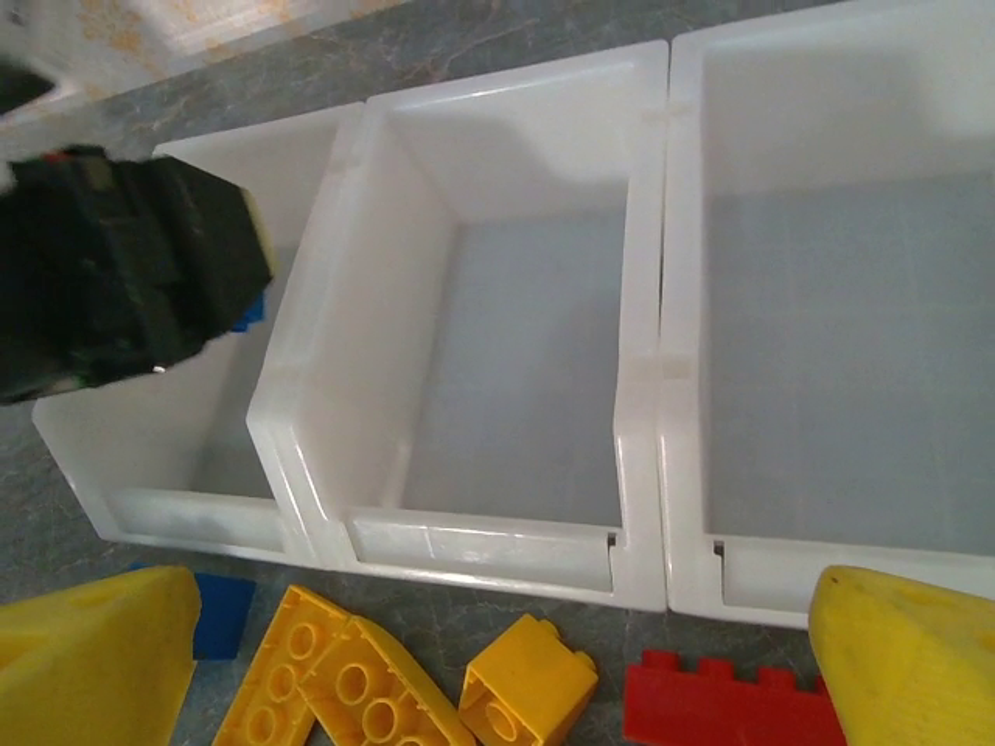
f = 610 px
Query: Judged from the camera's view, is the sentence 'the red lego at pixel (723, 703) is not on the gripper's left' false or true?
Result: true
Query: Would nudging the camera rightward bring the red lego at pixel (723, 703) closer to the middle of the view?
Result: yes
